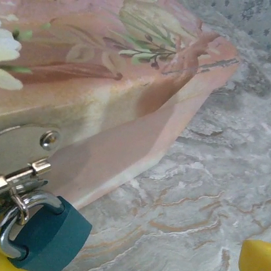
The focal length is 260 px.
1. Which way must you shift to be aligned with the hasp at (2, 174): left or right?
Left.
